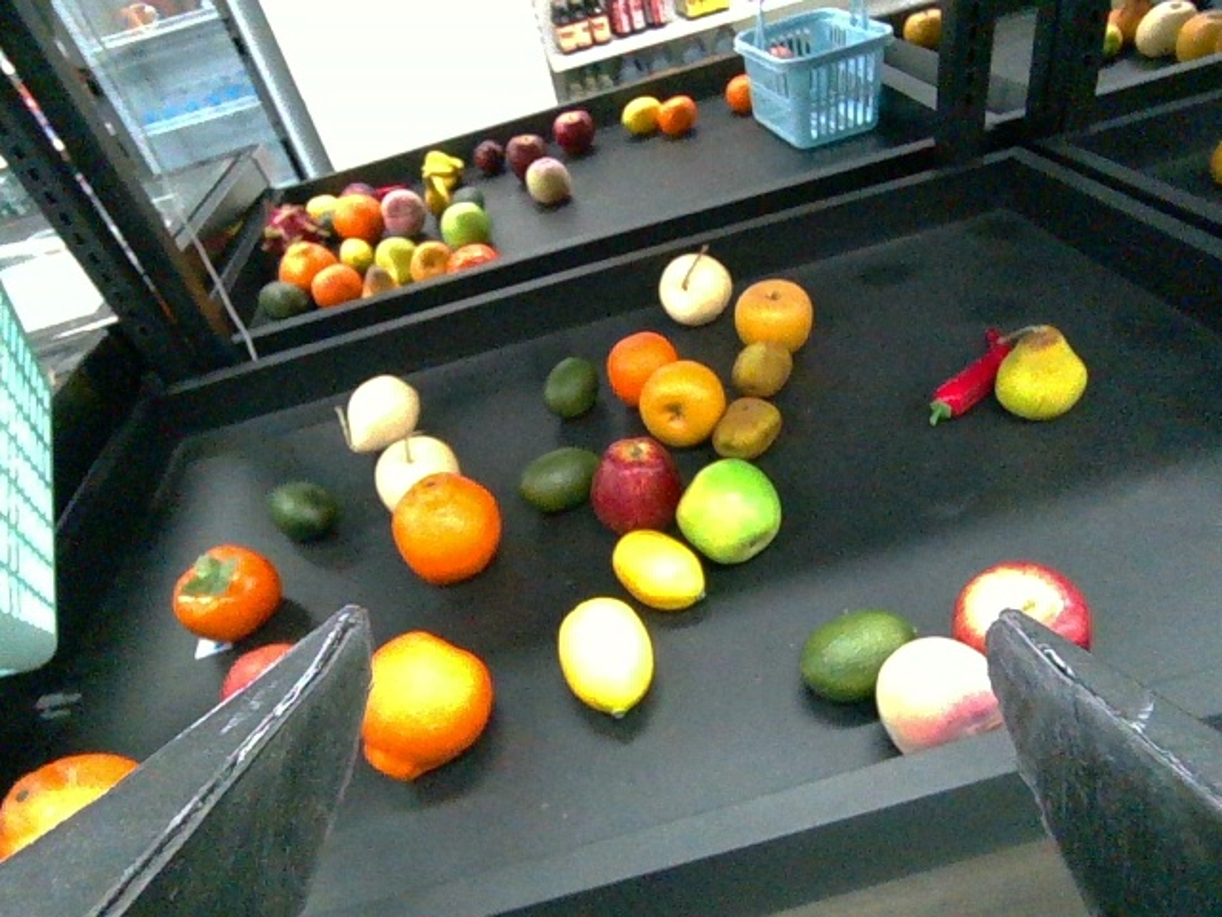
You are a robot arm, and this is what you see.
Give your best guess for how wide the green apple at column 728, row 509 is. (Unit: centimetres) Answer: 8.5
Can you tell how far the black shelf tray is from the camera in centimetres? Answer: 64.8
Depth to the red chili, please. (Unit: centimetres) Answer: 72.2
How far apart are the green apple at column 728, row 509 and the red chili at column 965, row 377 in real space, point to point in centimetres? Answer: 29.5
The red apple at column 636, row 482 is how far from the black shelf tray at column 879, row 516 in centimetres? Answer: 20.9
